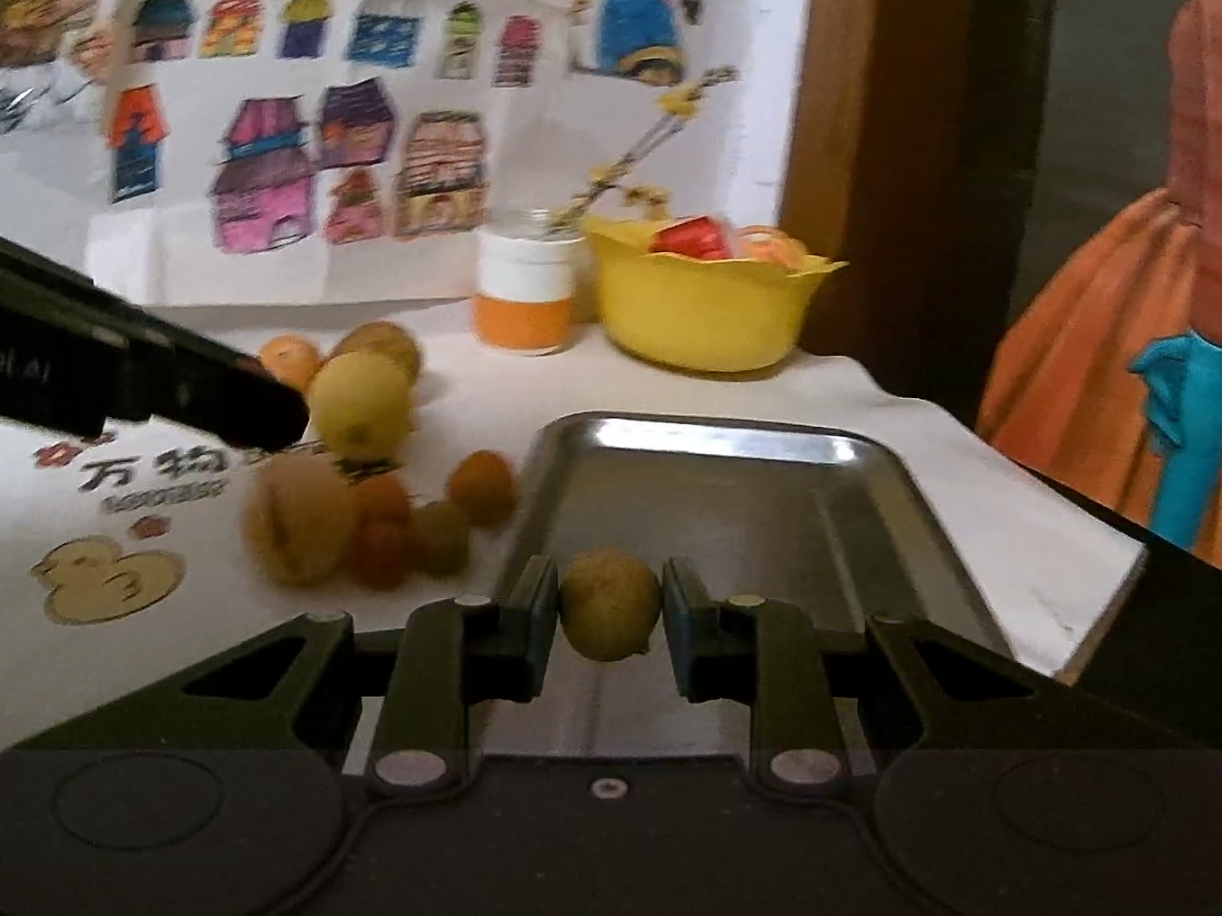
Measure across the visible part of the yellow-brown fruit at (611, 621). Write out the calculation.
Actual span ≈ 2.4 cm
Endpoints: (607, 548), (614, 662)
Apparent span = √((614 - 607)² + (662 - 548)²) = 114 px
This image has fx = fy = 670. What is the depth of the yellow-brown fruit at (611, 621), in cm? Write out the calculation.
Depth = focal length × actual span / apparent span = 670 × 2.4 / 114 = 14.1 cm
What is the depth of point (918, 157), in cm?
61.4
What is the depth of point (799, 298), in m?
0.497
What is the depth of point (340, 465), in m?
0.331
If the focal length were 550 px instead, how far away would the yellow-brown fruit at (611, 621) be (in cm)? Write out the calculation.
Depth = focal length × actual span / apparent span = 550 × 2.4 / 114 = 11.6 cm
